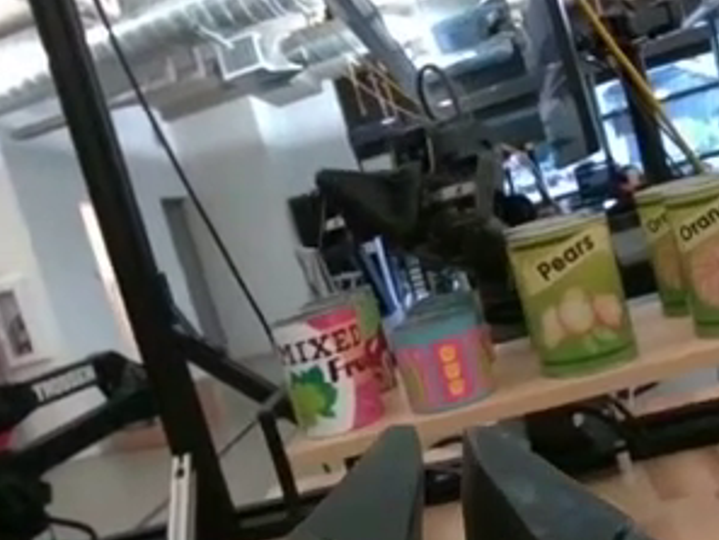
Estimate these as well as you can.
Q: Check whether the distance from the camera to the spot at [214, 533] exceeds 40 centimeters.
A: yes
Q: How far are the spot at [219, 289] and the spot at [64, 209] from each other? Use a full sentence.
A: The 3D distance between the spot at [219, 289] and the spot at [64, 209] comes to 125.0 centimeters.
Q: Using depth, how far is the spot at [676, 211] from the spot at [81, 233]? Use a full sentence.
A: The segment joining the spot at [676, 211] and the spot at [81, 233] has a length of 546.5 centimeters.
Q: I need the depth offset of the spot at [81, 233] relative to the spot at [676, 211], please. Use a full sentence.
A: Seen from the camera, the spot at [81, 233] lies further off than the spot at [676, 211] by about 502.7 centimeters.
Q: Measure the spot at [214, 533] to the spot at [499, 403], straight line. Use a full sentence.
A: The actual distance between the spot at [214, 533] and the spot at [499, 403] is close to 42.6 centimeters.
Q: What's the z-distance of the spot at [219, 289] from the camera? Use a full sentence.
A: The spot at [219, 289] lies at roughly 526.8 centimeters from the camera.
